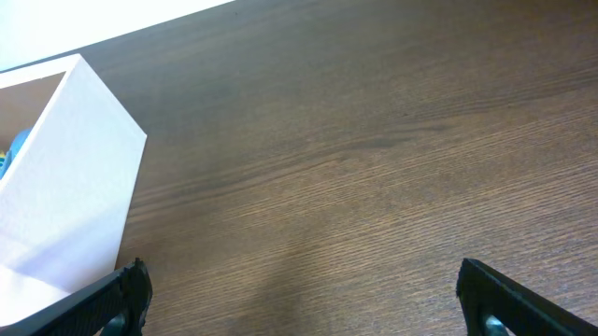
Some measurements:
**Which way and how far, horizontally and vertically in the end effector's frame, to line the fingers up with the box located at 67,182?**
Go 16.5 centimetres left and 2.8 centimetres down.

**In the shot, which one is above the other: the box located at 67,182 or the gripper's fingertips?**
The box located at 67,182 appears above the gripper's fingertips in the shot.

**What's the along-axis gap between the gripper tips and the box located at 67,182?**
11.8 centimetres more.

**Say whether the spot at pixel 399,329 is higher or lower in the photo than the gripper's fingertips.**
The spot at pixel 399,329 is lower in the photo.

